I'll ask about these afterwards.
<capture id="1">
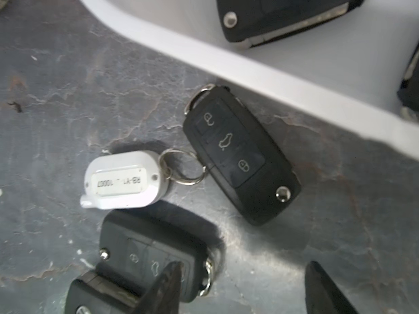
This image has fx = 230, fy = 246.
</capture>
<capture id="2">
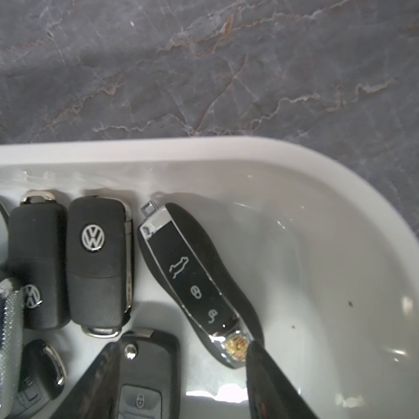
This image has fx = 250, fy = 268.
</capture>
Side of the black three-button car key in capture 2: left.
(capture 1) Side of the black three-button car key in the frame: right.
